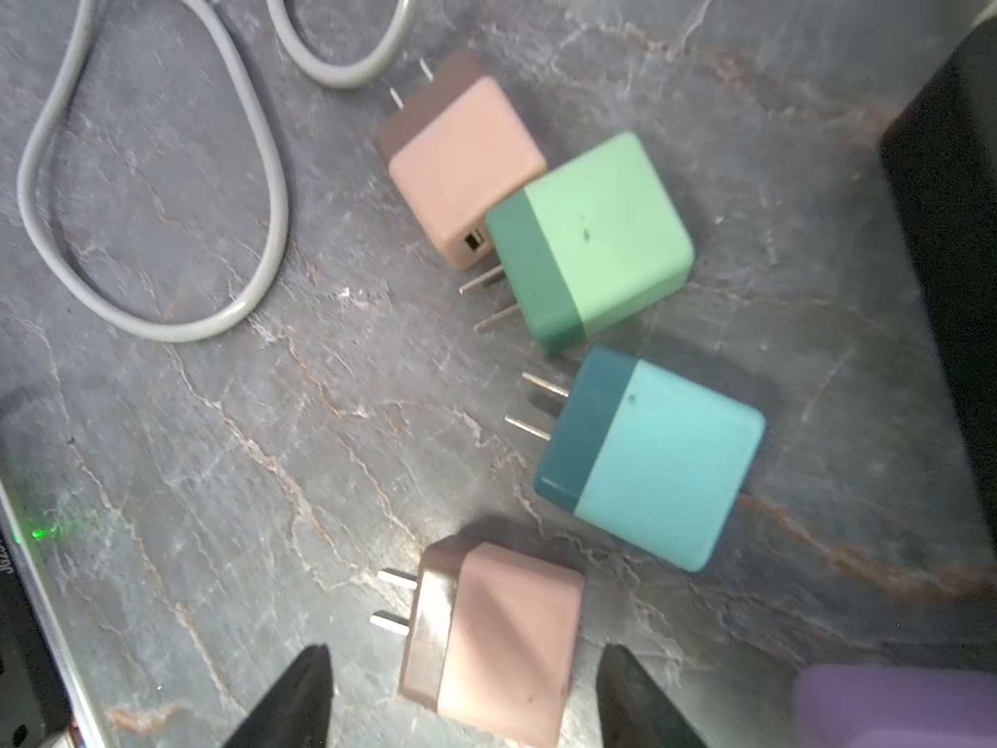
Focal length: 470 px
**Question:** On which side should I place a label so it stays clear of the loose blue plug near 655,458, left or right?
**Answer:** Left

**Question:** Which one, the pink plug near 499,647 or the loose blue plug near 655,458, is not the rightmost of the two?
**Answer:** The pink plug

